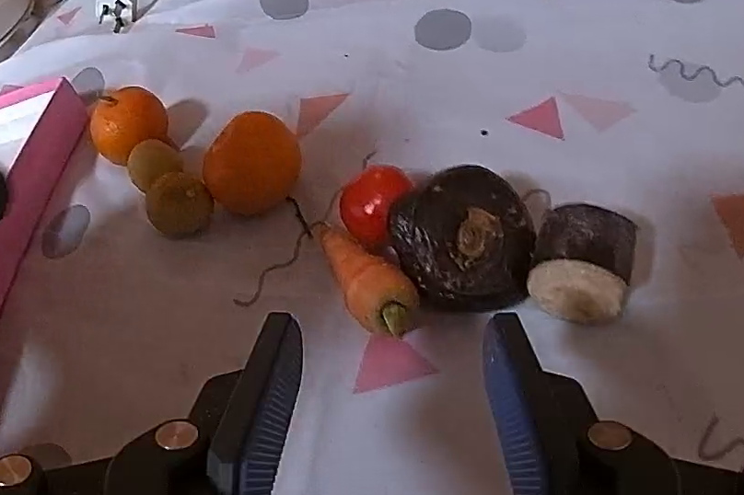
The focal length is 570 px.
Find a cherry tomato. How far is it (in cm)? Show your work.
Position in the image: (369, 195)
Opposite edges: (354, 239), (387, 166)
Span in the image = sqrt((387 - 354)^2 + (239 - 166)^2) = 80 px
Real span ≈ 2.8 cm
Distance = focal length * real span / span in the image = 570 * 2.8 / 80 = 19.9 cm
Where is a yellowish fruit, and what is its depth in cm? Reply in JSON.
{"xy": [180, 208], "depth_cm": 21.1}
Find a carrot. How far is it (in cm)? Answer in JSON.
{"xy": [380, 295], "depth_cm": 16.5}
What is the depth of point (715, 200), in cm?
18.9
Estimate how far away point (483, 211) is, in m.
0.175
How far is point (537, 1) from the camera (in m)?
0.294
